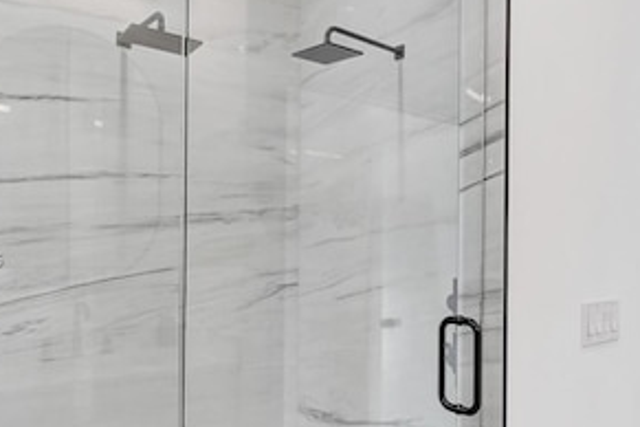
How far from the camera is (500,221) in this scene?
1497mm

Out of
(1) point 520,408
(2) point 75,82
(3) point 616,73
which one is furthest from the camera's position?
(2) point 75,82

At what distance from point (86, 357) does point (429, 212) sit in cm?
129

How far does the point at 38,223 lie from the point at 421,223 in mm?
1227

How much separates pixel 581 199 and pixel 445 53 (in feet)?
1.79

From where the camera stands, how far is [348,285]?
2.18 meters

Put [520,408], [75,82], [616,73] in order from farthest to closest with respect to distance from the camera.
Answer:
[75,82] > [616,73] > [520,408]

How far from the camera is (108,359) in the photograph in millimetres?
2310

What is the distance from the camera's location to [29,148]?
2.22 m

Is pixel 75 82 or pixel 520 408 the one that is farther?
pixel 75 82

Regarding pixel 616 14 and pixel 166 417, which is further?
pixel 166 417

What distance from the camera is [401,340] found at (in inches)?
77.3

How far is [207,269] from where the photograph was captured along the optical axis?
236 centimetres

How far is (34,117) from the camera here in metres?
2.23

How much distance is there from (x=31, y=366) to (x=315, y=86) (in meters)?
1.28

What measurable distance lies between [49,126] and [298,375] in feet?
3.78

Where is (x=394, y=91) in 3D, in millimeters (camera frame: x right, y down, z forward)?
(239, -367, 1977)

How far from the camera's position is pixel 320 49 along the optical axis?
2.19 m

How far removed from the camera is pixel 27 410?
2.18 metres

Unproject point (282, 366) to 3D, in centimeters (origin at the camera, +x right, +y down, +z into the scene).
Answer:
(-12, 56, 234)

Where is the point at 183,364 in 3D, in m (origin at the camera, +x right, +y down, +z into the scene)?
(-0.47, 0.55, 2.38)

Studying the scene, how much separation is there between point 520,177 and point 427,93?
1.37 feet

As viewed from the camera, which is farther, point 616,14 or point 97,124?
point 97,124
